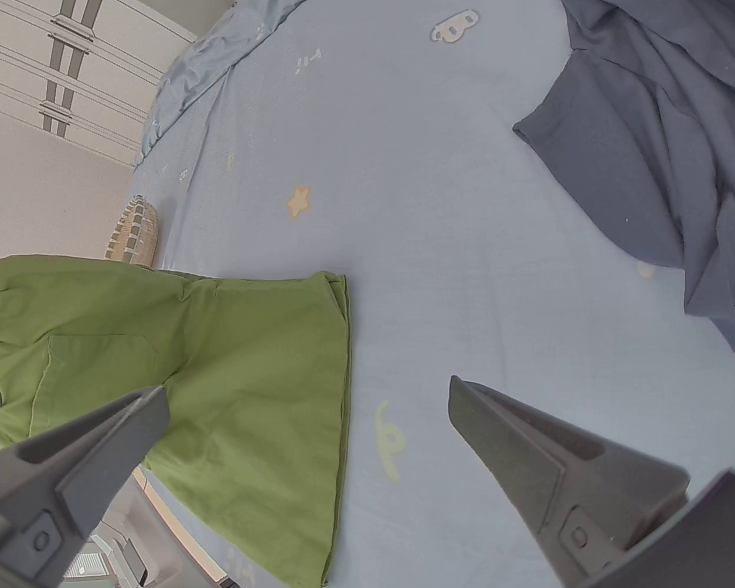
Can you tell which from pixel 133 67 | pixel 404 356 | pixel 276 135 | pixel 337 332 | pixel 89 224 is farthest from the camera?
pixel 89 224

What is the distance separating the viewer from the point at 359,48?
0.295 metres

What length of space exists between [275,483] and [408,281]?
0.651ft

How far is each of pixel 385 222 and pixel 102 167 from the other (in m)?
2.783

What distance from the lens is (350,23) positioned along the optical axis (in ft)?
1.031

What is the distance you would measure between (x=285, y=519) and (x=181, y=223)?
50.3 centimetres

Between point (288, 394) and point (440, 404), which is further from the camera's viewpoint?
point (288, 394)

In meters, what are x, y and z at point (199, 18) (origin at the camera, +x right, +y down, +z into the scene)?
(-0.693, -1.211, 0.860)

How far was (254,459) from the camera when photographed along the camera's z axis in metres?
0.244

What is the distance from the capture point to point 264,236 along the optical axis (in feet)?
1.078

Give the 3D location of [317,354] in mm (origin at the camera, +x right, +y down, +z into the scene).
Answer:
(-38, 48, 237)

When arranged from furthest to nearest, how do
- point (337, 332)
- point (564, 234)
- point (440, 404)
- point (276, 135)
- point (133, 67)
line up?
point (133, 67), point (276, 135), point (337, 332), point (440, 404), point (564, 234)

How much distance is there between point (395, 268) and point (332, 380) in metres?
0.096

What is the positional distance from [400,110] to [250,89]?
1.238ft

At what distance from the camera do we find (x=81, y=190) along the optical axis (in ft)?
5.390

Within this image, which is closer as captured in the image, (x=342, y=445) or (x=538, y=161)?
(x=538, y=161)

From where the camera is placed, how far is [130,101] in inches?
45.88

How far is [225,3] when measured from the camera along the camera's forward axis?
96.0cm

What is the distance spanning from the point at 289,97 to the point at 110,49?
1.442 m

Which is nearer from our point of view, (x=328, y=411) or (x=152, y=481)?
(x=328, y=411)

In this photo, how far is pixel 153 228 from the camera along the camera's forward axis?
0.521 m

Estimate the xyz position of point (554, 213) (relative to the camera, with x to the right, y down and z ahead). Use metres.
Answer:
(0.114, -0.043, 0.170)

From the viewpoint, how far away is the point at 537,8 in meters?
0.177
